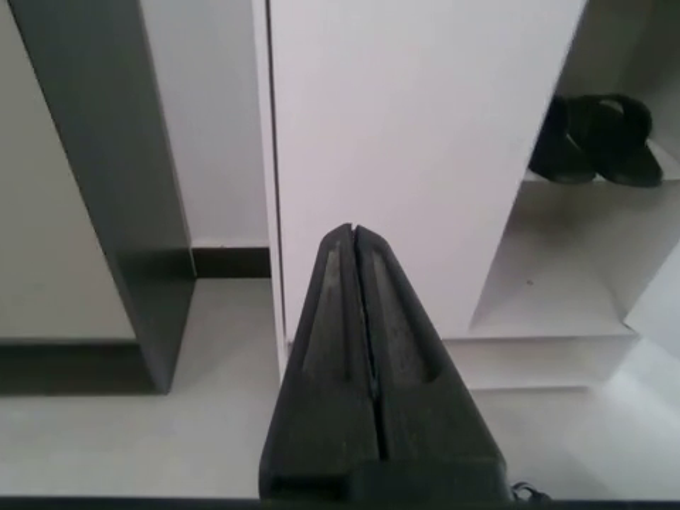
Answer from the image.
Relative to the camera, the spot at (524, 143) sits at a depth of 44.0 centimeters.
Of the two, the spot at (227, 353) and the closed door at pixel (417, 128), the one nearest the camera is the closed door at pixel (417, 128).
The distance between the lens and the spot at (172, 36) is 60.8 centimeters.
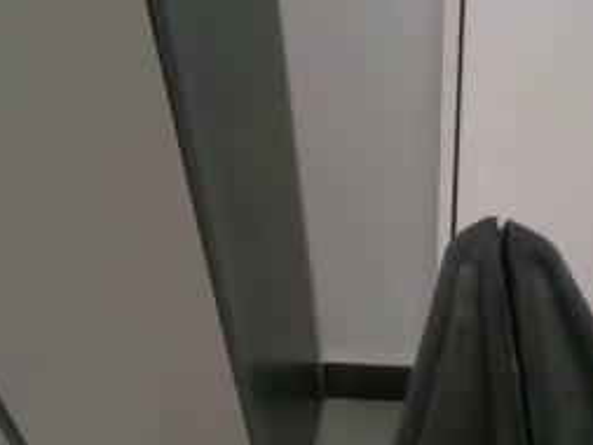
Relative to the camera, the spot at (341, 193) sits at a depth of 90.0 centimeters.
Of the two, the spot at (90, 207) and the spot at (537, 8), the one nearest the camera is the spot at (537, 8).
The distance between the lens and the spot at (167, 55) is 50.6 centimeters.
